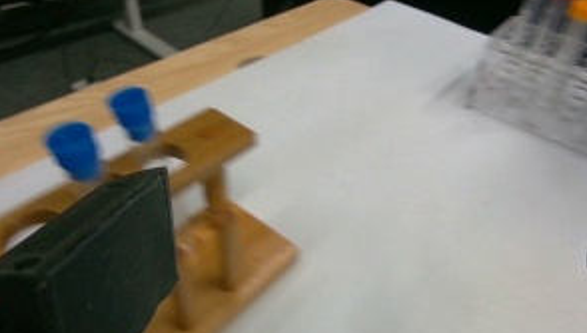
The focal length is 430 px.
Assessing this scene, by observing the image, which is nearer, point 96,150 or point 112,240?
point 112,240

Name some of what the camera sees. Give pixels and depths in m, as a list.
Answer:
- blue caps (74, 148): 0.164 m
- wooden rack (218, 230): 0.208 m

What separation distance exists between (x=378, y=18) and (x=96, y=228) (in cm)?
55.7

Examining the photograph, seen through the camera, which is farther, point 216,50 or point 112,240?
point 216,50

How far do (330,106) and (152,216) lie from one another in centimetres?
33.6

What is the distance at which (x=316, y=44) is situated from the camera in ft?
1.641

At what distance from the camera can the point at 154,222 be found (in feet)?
0.270

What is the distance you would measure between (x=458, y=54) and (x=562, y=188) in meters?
0.230

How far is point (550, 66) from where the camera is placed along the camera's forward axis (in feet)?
1.155

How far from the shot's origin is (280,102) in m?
0.408

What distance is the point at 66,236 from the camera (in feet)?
0.218

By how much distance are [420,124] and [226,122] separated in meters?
0.217

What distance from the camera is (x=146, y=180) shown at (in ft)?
0.268

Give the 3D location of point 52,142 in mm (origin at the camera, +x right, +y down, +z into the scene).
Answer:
(-86, -9, 166)

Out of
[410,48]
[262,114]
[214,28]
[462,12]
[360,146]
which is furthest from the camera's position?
[214,28]

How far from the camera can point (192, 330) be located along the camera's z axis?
8.83 inches

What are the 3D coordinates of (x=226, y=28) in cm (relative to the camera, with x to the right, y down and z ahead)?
(-28.3, -59.6, 192.1)

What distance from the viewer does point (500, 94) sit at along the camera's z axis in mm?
395
